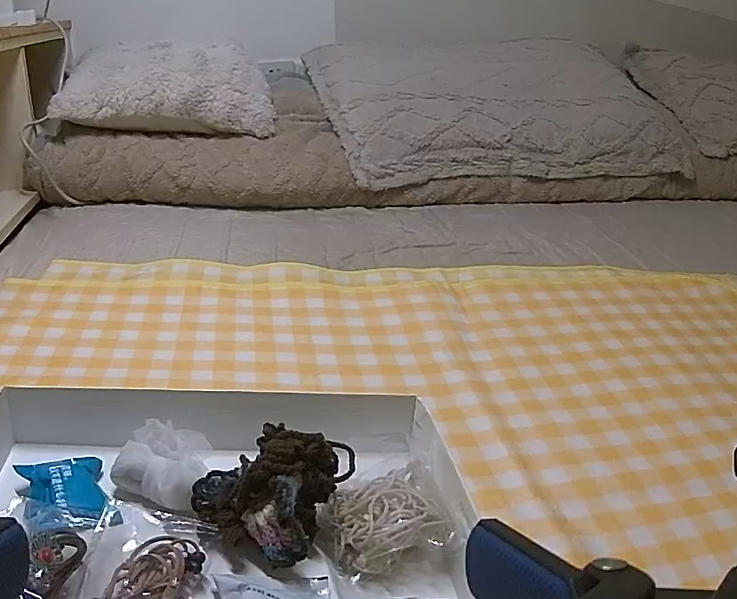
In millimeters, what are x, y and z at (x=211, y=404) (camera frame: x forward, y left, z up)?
(445, 108, -73)

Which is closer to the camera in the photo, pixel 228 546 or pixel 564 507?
pixel 228 546

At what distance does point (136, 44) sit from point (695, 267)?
3.178 feet

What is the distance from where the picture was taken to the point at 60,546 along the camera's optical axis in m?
0.31

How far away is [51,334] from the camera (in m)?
0.58

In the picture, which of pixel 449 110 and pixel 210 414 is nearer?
pixel 210 414

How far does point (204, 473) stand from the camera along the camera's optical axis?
0.38 meters

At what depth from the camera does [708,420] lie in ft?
1.75

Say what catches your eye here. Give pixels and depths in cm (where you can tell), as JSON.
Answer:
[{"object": "bagged cream cord", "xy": [383, 513]}, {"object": "shallow white tray", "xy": [206, 406], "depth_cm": 44.4}, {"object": "yellow checked cloth", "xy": [561, 360], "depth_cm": 62.6}, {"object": "white cloth wad", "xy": [156, 459], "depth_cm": 38.5}, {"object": "blue packet", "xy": [60, 481], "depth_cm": 37.0}]

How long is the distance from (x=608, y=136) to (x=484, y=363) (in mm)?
709

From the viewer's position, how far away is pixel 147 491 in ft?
1.24

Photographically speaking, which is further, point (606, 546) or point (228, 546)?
point (606, 546)

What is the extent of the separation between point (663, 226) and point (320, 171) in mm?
569

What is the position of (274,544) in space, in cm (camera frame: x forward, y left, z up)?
(33.9, 4.9, -13.2)

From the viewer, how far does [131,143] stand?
38.15 inches

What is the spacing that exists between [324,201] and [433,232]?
18.7cm

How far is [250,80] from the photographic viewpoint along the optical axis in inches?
41.83

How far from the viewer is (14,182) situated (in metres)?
0.94
